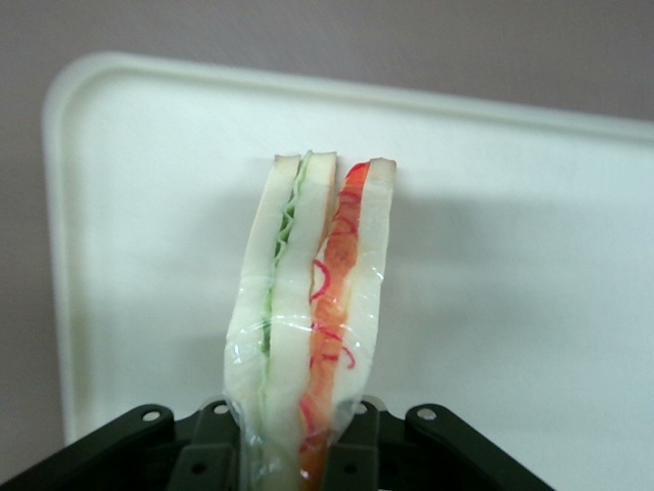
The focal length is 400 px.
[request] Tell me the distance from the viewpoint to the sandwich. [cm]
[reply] Roughly 11.4 centimeters.
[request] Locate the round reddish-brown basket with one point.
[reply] The camera can't see the round reddish-brown basket from here.
